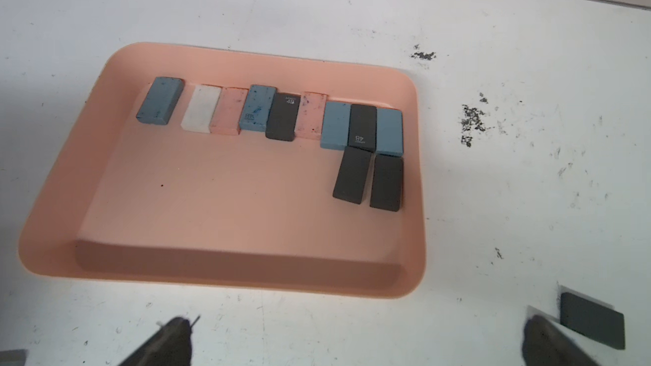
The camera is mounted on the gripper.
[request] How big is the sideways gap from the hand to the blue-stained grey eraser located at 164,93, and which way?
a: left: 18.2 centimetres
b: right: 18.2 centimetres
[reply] a
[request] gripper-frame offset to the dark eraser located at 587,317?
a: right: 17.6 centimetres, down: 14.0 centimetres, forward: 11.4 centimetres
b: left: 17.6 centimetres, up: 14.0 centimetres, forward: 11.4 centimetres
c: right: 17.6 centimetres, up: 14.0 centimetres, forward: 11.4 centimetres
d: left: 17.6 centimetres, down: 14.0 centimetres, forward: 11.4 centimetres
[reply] a
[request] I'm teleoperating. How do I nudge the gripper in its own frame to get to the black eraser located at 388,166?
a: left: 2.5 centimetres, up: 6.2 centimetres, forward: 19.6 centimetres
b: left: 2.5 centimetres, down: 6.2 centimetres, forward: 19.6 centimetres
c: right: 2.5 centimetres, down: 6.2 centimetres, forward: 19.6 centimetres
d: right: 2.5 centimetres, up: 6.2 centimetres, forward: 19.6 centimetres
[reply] c
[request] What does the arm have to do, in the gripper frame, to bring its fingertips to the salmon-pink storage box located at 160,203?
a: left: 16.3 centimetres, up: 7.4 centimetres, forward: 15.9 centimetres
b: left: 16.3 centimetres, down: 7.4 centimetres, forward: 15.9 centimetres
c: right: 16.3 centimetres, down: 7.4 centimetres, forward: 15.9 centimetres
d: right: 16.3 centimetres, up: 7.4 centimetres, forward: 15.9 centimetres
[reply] b
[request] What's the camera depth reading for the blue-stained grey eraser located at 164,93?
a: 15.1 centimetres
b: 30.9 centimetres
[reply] b
